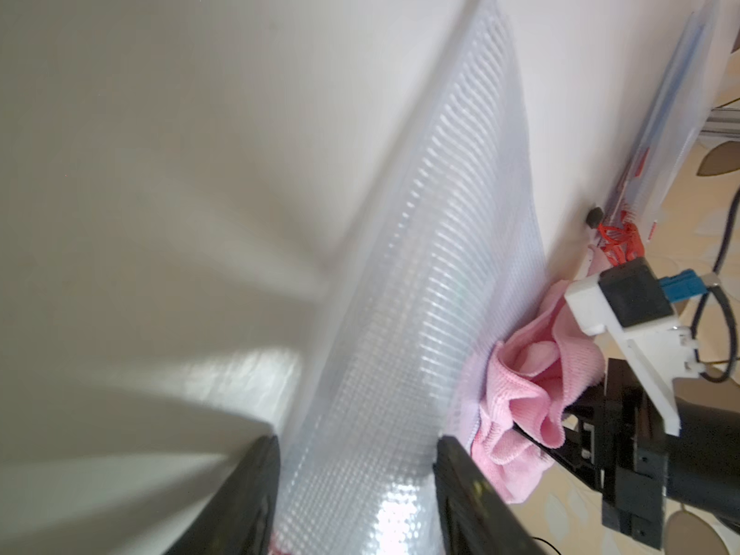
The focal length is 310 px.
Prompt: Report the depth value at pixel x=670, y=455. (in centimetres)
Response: Roughly 20.8 cm

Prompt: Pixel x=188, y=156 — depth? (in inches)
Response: Roughly 1.9 in

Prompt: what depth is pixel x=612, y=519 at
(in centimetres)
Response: Roughly 21.1 cm

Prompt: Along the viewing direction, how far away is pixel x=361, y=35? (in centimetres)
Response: Roughly 5.8 cm

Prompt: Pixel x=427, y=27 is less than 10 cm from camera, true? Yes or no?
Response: Yes

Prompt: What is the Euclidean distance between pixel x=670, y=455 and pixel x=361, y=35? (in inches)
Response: Roughly 11.3 in

